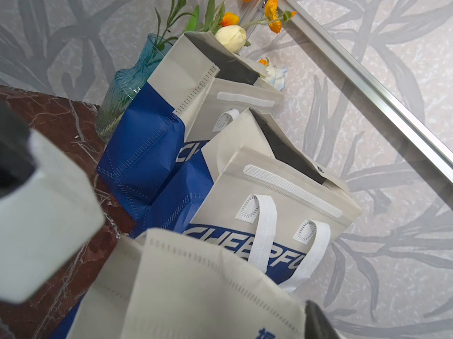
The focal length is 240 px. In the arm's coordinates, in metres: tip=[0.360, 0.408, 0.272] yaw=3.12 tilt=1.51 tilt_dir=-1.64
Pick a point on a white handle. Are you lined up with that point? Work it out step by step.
White handle: at (312, 227)
Going straight down, the gripper lands at: (256, 311)
Offset right in the picture ≈ 0.117 m
Offset up in the picture ≈ 0.161 m
Picture right, in the arm's axes = (cos(yaw), sin(yaw)) = (cos(3.12), sin(3.12)) = (-1.000, 0.022)
Picture up, in the arm's axes = (-sin(yaw), cos(yaw)) = (-0.022, -1.000)
Move = offset right * picture right + offset up * picture up = 0.117 * (-1.000, 0.022) + 0.161 * (-0.022, -1.000) = (-0.121, -0.158) m
Target = tip + move = (0.360, 0.408) + (-0.121, -0.158) = (0.239, 0.250) m
Distance to move = sqrt((-0.121)^2 + (-0.158)^2) = 0.199 m
Lined up (within 0.02 m)? 0.199 >= 0.02, so no
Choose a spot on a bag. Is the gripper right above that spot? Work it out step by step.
Bag: at (275, 208)
Going straight down, the gripper lands at: (256, 311)
Offset right in the picture ≈ 0.050 m
Offset up in the picture ≈ 0.136 m
Picture right, in the arm's axes = (cos(yaw), sin(yaw)) = (cos(3.12), sin(3.12)) = (-1.000, 0.022)
Picture up, in the arm's axes = (-sin(yaw), cos(yaw)) = (-0.022, -1.000)
Move = offset right * picture right + offset up * picture up = 0.050 * (-1.000, 0.022) + 0.136 * (-0.022, -1.000) = (-0.053, -0.135) m
Target = tip + move = (0.360, 0.408) + (-0.053, -0.135) = (0.307, 0.273) m
Distance to move = sqrt((-0.053)^2 + (-0.135)^2) = 0.145 m
Lined up (within 0.02 m)? 0.145 >= 0.02, so no
